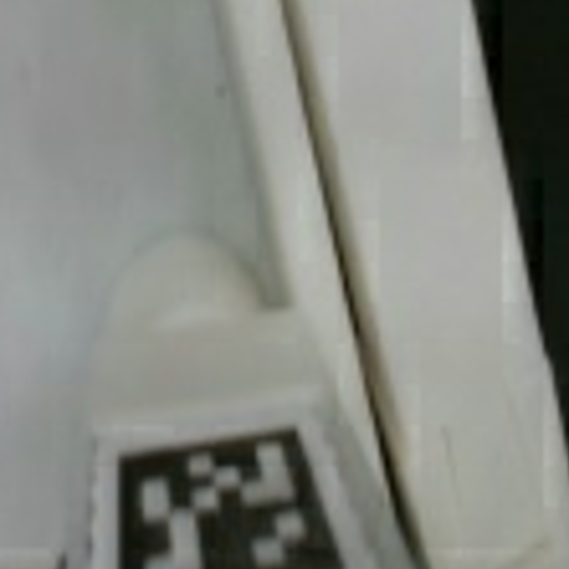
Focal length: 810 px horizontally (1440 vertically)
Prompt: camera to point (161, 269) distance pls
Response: Roughly 0.133 meters.

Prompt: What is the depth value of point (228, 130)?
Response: The camera is 0.134 meters from point (228, 130).

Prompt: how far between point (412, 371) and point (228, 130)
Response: About 0.038 meters, straight-line.

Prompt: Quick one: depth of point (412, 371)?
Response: The depth is 0.116 meters.

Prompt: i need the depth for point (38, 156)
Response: It's about 0.130 meters away.

